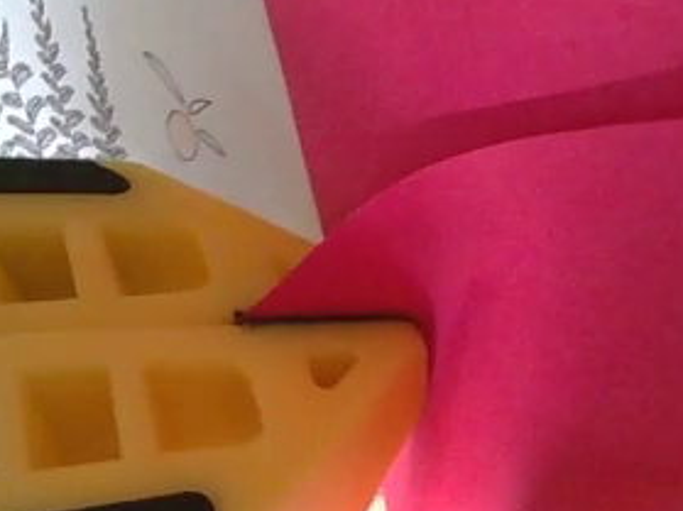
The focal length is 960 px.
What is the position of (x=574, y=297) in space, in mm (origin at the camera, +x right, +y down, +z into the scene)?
(21, 4, 86)

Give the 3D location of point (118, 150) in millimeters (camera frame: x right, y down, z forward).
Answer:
(-37, -18, 168)

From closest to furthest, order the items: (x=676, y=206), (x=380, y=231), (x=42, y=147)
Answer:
(x=676, y=206) < (x=380, y=231) < (x=42, y=147)

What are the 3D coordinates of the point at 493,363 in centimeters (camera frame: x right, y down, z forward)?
(1.6, 1.1, 9.9)

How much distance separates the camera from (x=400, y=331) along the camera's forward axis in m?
0.106

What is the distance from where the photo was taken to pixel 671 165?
0.074 m

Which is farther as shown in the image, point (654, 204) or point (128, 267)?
point (128, 267)

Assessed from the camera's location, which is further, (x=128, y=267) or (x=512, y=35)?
(x=128, y=267)

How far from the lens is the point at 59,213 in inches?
4.13

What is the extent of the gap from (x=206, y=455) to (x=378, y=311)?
0.027m

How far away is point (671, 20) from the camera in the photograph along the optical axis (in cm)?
7.4

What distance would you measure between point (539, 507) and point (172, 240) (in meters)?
0.050

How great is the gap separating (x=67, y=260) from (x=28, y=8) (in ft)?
0.301

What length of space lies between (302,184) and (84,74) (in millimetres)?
62

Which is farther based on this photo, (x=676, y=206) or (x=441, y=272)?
(x=441, y=272)

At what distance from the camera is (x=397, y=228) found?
0.097 meters

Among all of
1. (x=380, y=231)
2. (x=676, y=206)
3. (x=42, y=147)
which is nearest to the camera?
(x=676, y=206)

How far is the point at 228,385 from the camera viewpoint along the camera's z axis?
0.097 m

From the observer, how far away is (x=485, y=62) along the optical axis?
0.091m

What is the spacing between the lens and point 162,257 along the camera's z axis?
0.360 feet

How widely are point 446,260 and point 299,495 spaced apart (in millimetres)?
28

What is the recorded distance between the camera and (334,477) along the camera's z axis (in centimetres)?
9.5

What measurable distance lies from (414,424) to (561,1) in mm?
54
